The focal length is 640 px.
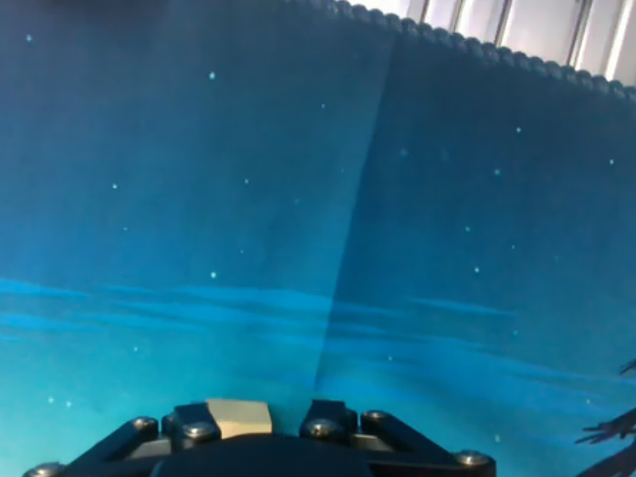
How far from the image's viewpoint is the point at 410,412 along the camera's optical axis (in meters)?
0.32

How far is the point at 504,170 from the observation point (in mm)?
323

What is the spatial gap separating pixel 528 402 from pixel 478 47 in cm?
17.7

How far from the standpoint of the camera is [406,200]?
1.038 feet

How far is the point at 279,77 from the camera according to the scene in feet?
0.99

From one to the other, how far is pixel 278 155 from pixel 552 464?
0.21 metres

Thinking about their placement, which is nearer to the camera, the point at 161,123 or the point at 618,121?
the point at 161,123

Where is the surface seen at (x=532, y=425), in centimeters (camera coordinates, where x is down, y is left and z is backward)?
(9.4, -10.7, -33.4)

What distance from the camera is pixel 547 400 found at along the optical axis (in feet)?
1.10

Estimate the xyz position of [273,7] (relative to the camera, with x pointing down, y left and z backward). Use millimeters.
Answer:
(-108, 21, -301)

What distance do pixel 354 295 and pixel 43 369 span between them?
15.2 cm

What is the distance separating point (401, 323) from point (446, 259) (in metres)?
0.04

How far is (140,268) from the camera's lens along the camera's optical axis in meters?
0.30

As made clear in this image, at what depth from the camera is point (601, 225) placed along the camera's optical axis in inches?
13.11

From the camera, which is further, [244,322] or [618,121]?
[618,121]

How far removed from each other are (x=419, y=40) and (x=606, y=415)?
0.691 feet

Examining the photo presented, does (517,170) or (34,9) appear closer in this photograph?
(34,9)

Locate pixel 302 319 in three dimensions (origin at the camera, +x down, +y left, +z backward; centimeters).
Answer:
(3.9, 0.8, -31.2)

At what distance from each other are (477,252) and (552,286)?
0.140 ft

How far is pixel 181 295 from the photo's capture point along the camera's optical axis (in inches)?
11.89

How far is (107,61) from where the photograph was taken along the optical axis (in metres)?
0.29
